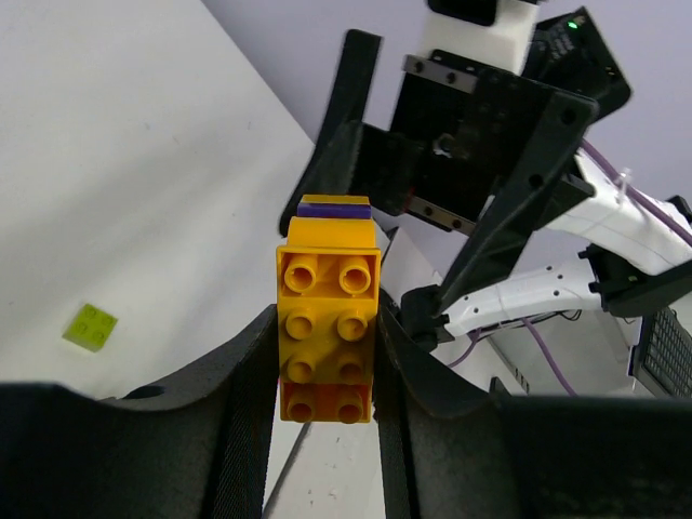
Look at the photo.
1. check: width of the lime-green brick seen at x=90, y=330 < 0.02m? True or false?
False
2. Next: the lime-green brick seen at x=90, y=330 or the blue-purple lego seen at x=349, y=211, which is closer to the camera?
The blue-purple lego
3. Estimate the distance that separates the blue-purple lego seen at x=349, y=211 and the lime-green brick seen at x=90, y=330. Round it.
33cm
